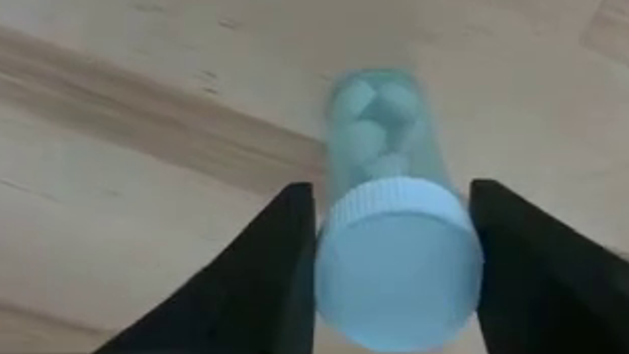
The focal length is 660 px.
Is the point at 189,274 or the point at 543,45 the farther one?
the point at 189,274

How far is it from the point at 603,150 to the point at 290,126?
0.240 ft

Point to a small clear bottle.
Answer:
(387, 221)

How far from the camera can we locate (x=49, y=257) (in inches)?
6.86

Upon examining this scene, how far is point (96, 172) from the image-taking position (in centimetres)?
16.1

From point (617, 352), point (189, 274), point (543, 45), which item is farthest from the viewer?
point (189, 274)

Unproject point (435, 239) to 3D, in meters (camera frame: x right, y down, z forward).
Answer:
(0.017, 0.009, 0.094)

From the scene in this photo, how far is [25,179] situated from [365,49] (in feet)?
0.290

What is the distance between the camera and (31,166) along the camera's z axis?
0.530 feet

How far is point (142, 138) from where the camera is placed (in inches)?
6.14

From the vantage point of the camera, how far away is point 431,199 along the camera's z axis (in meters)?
0.094

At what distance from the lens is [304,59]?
0.474 ft

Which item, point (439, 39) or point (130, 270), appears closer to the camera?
point (439, 39)

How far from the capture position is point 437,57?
5.60 inches

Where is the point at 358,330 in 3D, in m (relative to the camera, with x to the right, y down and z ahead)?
(0.007, 0.022, 0.100)

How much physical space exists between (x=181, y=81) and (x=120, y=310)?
0.069 m

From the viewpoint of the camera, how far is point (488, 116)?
14.8cm

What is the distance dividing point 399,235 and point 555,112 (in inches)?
2.83
